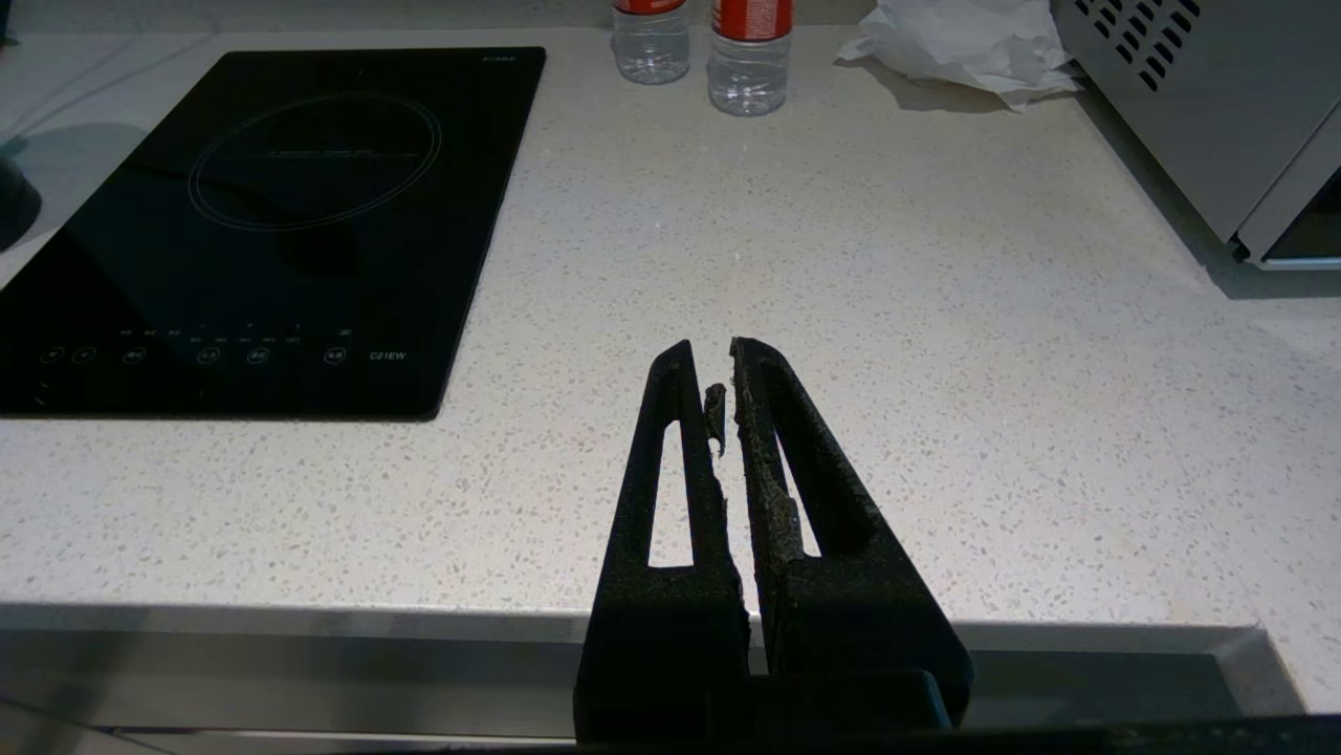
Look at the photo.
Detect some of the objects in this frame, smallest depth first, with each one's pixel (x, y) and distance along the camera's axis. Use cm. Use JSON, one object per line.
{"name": "silver microwave oven", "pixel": [1237, 102], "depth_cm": 38.5}
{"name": "black induction cooktop", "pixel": [304, 234], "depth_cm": 44.9}
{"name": "clear plastic bottle", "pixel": [747, 66], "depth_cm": 51.1}
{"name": "white plastic bag", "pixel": [1013, 50], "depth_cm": 52.3}

